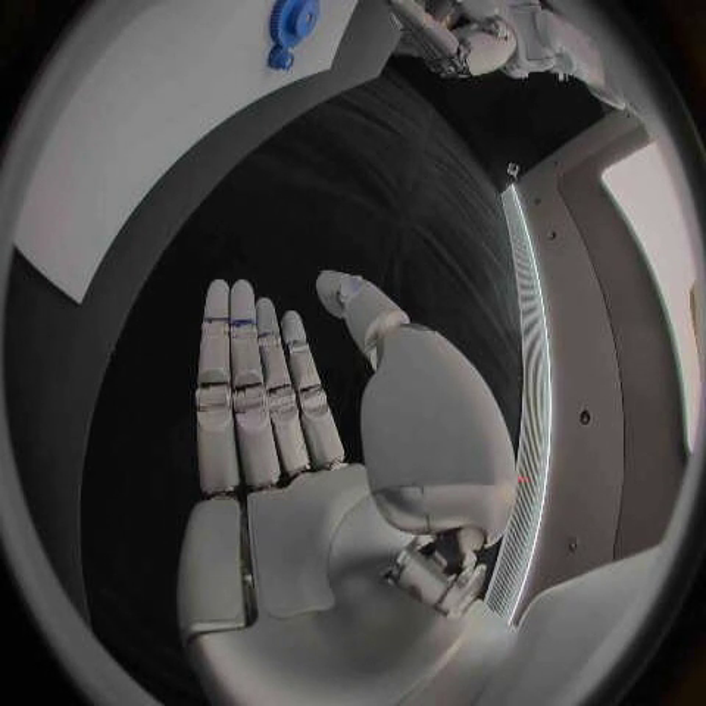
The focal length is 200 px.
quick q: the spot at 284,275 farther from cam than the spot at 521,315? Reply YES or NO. NO
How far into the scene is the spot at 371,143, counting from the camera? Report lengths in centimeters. 86.1
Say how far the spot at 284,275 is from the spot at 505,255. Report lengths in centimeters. 217.7
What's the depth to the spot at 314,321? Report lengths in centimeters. 57.1
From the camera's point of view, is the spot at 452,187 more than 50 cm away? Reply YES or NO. YES
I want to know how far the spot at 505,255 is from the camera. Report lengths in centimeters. 157.2
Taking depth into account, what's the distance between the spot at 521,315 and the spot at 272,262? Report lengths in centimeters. 214.2
